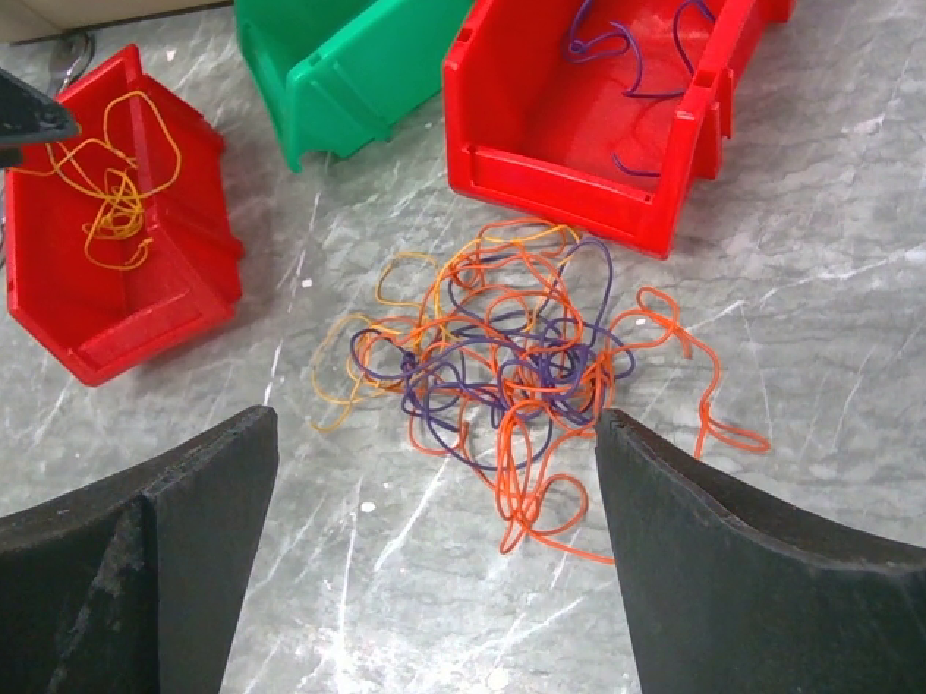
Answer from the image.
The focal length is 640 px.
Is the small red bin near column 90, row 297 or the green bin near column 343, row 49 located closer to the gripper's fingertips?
green bin
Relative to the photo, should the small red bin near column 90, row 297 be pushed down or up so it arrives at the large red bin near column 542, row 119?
up
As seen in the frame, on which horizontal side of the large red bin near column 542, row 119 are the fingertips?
left
